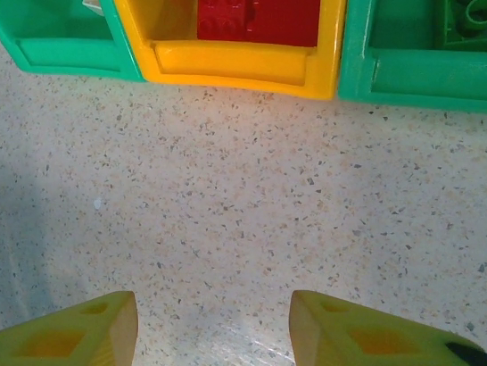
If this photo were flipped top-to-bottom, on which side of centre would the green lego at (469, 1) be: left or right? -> right
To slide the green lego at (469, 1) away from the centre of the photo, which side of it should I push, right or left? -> left
